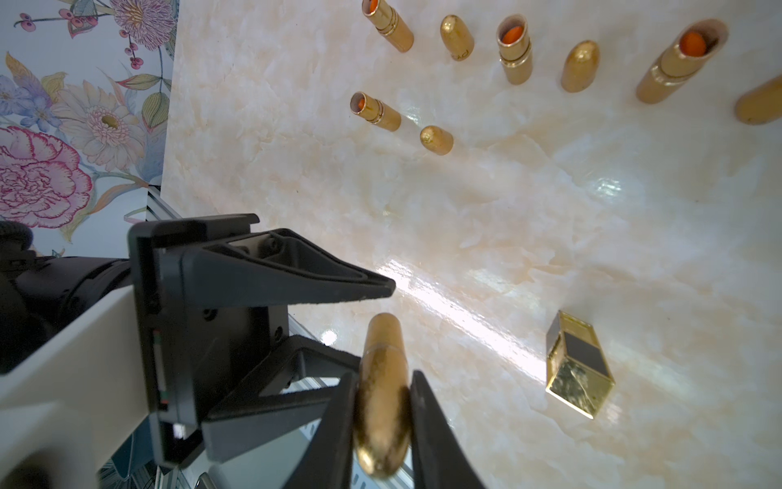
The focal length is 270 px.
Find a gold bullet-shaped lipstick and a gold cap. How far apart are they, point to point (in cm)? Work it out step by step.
Gold bullet-shaped lipstick: at (381, 421), depth: about 7.6 cm
Gold cap: at (582, 62), depth: about 16.1 cm
Gap in the image plane: about 18.6 cm
Depth gap = 16.1 - 7.6 = 8.5 cm
Total distance = sqrt(gap in the image plane^2 + depth gap^2) = sqrt(18.6^2 + 8.5^2) = 20.5 cm
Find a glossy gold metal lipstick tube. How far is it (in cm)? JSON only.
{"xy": [674, 67], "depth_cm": 13.4}
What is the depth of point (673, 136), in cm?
16.8
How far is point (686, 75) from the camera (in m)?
0.14
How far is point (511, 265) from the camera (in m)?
0.22
